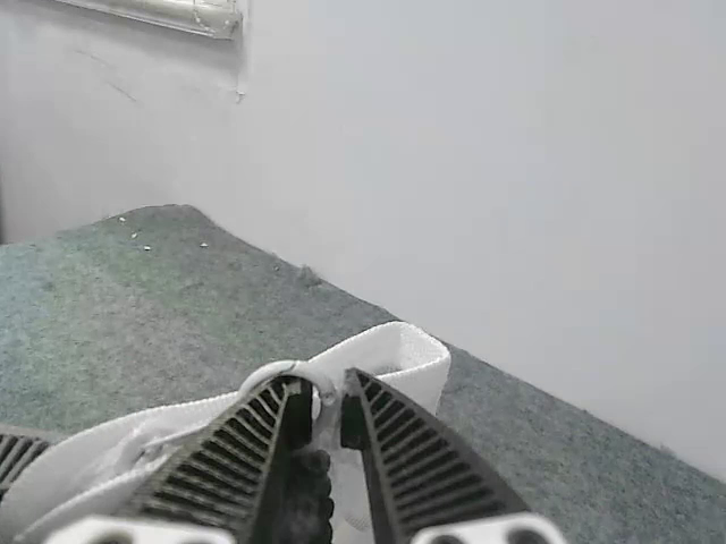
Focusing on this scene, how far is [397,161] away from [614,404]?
1.042 ft

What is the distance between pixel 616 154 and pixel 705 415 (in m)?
0.240

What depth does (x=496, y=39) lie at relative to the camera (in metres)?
0.441

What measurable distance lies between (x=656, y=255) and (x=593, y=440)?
174 millimetres

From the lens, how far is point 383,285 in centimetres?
59.1

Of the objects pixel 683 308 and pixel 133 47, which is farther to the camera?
pixel 133 47

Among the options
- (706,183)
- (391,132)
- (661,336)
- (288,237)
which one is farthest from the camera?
(288,237)

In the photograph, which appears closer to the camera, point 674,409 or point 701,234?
point 701,234

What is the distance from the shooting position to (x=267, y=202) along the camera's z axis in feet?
2.132

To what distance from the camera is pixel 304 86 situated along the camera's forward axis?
563 mm

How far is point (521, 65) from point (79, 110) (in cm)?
70.3

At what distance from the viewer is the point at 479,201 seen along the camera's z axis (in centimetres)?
49.5

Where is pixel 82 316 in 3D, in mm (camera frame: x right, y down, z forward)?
(-296, 45, 520)

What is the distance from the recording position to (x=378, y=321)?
0.585 metres

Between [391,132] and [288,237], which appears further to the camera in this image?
[288,237]

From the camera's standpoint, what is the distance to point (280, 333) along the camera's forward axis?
1.777 feet

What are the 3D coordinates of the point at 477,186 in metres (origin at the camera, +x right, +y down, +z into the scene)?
(0.099, -0.083, 0.492)

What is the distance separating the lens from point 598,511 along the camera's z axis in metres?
0.399

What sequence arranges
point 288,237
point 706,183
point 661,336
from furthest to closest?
point 288,237
point 661,336
point 706,183

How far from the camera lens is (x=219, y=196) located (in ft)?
2.279

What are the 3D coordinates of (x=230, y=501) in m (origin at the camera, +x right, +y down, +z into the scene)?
(-0.024, 0.038, 0.085)

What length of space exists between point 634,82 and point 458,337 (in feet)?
0.960

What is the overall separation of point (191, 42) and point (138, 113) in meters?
0.159
